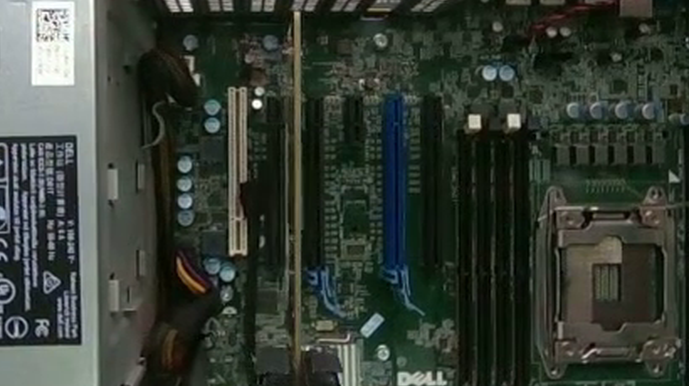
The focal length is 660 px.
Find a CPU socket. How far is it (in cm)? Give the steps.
Location: (604, 259)
Edges: (604, 207), (609, 363)
Size in pixels = √((609 - 604)² + (363 - 207)²) = 156 px
Physical size ≈ 8.3 cm
Depth = focal length × physical size / size in pixels = 660 × 8.3 / 156 = 35.1 cm
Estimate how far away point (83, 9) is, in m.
0.20
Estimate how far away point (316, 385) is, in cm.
12.8
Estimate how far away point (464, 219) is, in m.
0.35
